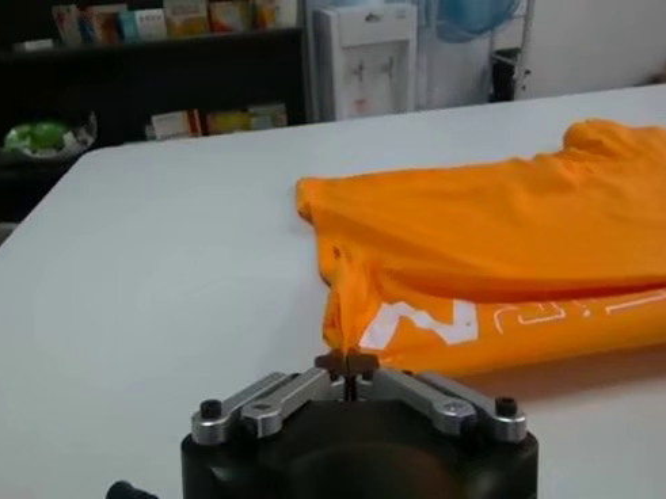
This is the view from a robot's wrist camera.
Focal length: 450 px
Please compute the straight-line distance between point column 252, row 90 and the cloth near column 536, row 231. Give it in cm. Digits only. 164.3
Determine whether the cloth near column 536, row 231 is positioned at a distance of less than 50cm from the camera. yes
From the camera, how far is point column 426, row 326? Give it in cm. Digits only. 28.2
What is the depth value of point column 252, row 90? Give it in cm. Digits only. 179.9
Depth reading at point column 141, row 453? Give it in cm. Digits only. 21.9
camera to point column 75, row 99 distance pls
Give it in cm. Digits only. 168.9
If I drew a straight line from point column 141, row 453 to point column 57, row 30, how long would it be? Give it in cm. Digits only. 187.2
How much distance lies between point column 75, row 99 and point column 651, row 53, point to point? Give it in cm. Digits only. 255.4
